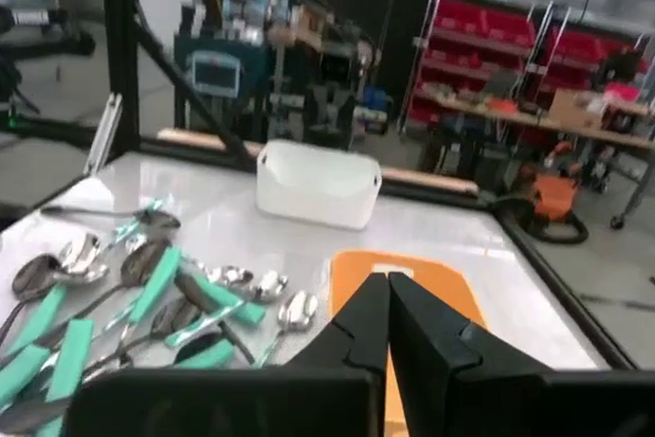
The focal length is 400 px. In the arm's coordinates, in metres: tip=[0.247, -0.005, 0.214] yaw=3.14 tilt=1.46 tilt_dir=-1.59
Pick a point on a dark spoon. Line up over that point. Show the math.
Dark spoon: at (34, 282)
Spot straight below the gripper: below the image
Error right in the image ≈ -0.276 m
Error up in the image ≈ 0.216 m
Image right, in the arm's axes = (cos(yaw), sin(yaw)) = (cos(3.14), sin(3.14)) = (-1.000, 0.002)
Image up, in the arm's axes = (-sin(yaw), cos(yaw)) = (-0.002, -1.000)
Move = error right × image right + error up × image up = -0.276 × (-1.000, 0.002) + 0.216 × (-0.002, -1.000) = (0.276, -0.217) m
Target = tip + move = (0.247, -0.005) + (0.276, -0.217) = (0.523, -0.222) m
Distance to move = √(0.276² + (-0.217)²) = 0.351 m
Already lined up (within 0.02 m)? 0.351 ≥ 0.02, so no
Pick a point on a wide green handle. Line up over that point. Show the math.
Wide green handle: at (45, 314)
Spot straight below the gripper: below the image
Error right in the image ≈ -0.244 m
Error up in the image ≈ 0.182 m
Image right, in the arm's axes = (cos(yaw), sin(yaw)) = (cos(3.14), sin(3.14)) = (-1.000, 0.002)
Image up, in the arm's axes = (-sin(yaw), cos(yaw)) = (-0.002, -1.000)
Move = error right × image right + error up × image up = -0.244 × (-1.000, 0.002) + 0.182 × (-0.002, -1.000) = (0.244, -0.182) m
Target = tip + move = (0.247, -0.005) + (0.244, -0.182) = (0.491, -0.187) m
Distance to move = √(0.244² + (-0.182)²) = 0.304 m
Already lined up (within 0.02 m)? 0.304 ≥ 0.02, so no
